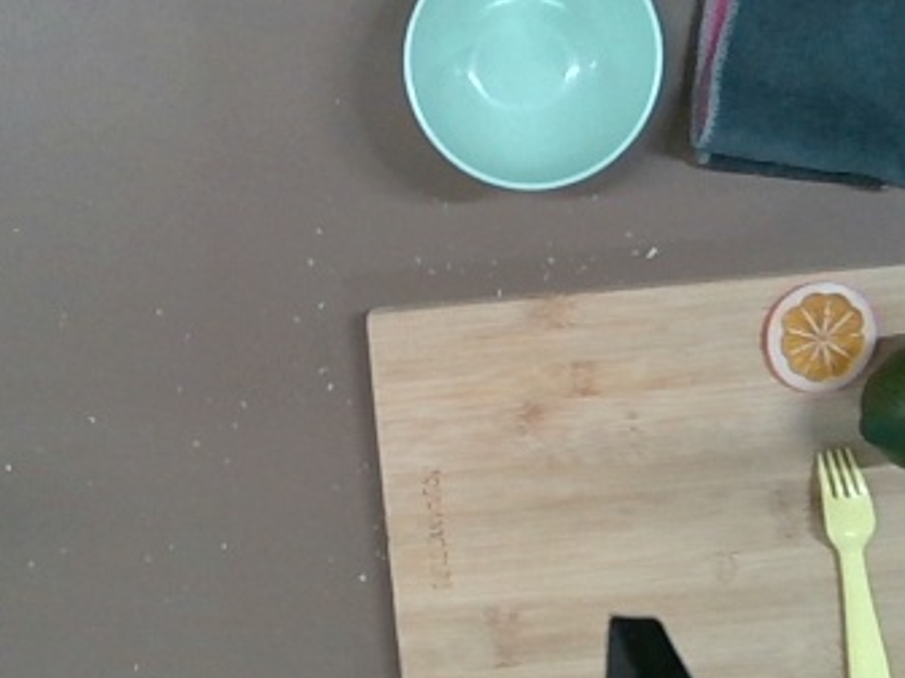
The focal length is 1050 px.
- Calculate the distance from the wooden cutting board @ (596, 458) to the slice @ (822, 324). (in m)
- 0.135 m
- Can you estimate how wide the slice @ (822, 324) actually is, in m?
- 0.057 m
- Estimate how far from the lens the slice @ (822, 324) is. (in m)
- 0.533 m
